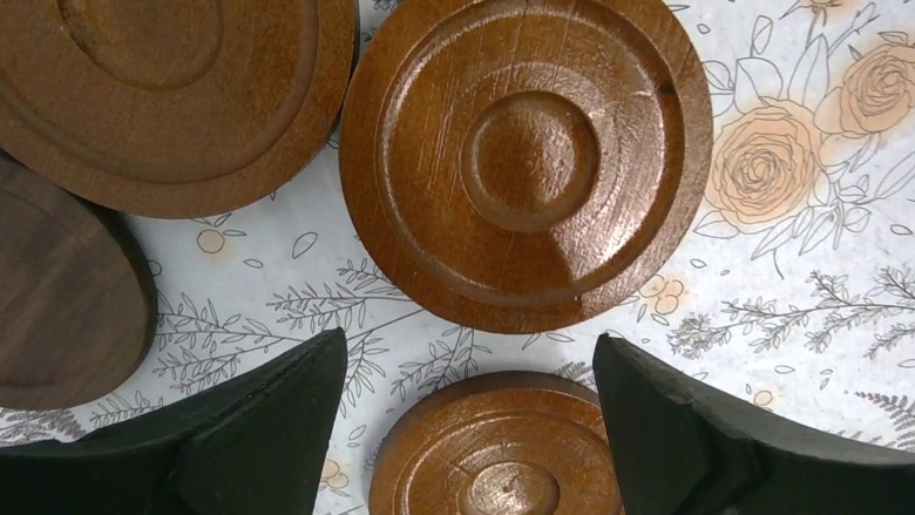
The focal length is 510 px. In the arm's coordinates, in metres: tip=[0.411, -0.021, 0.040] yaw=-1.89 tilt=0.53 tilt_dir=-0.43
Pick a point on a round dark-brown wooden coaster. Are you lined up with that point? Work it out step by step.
Round dark-brown wooden coaster: pixel (497, 493)
Where the gripper would land: (467, 326)
Gap right in the image: about 0.012 m
Gap up in the image: about -0.076 m
Image right, in the arm's axes = (cos(yaw), sin(yaw)) = (cos(-1.89), sin(-1.89)) = (-0.314, -0.949)
Image up, in the arm's axes = (-sin(yaw), cos(yaw)) = (0.949, -0.314)
Move = gap right * image right + gap up * image up = 0.012 * (-0.314, -0.949) + (-0.076) * (0.949, -0.314) = (-0.076, 0.012) m
New position = tip + move = (0.411, -0.021) + (-0.076, 0.012) = (0.335, -0.009) m
Distance to move = sqrt((-0.076)^2 + 0.012^2) = 0.077 m
Lined up (within 0.02 m)? 0.077 >= 0.02, so no
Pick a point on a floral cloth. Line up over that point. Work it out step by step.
Floral cloth: pixel (805, 305)
Where the gripper would land: (467, 326)
Gap right in the image: about 0.125 m
Gap up in the image: about -0.001 m
Image right, in the arm's axes = (cos(yaw), sin(yaw)) = (cos(-1.89), sin(-1.89)) = (-0.314, -0.949)
Image up, in the arm's axes = (-sin(yaw), cos(yaw)) = (0.949, -0.314)
Move = gap right * image right + gap up * image up = 0.125 * (-0.314, -0.949) + (-0.001) * (0.949, -0.314) = (-0.040, -0.118) m
New position = tip + move = (0.411, -0.021) + (-0.040, -0.118) = (0.371, -0.139) m
Distance to move = sqrt((-0.040)^2 + (-0.118)^2) = 0.125 m
Already lined up (within 0.02 m)? 0.125 >= 0.02, so no
